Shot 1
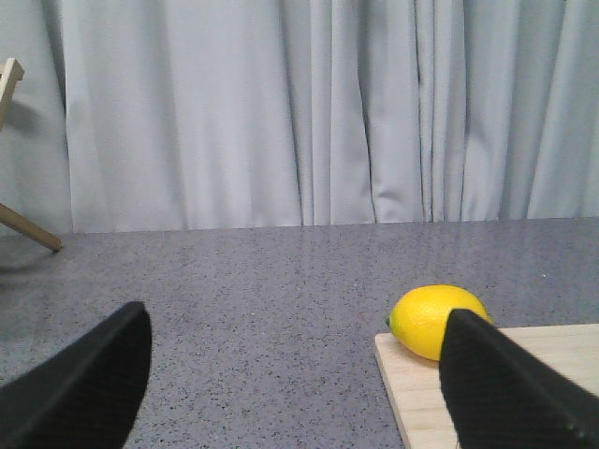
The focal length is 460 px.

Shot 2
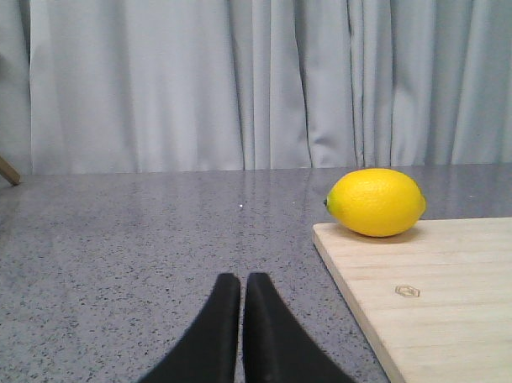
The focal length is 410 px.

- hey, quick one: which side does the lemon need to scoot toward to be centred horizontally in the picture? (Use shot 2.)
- Left
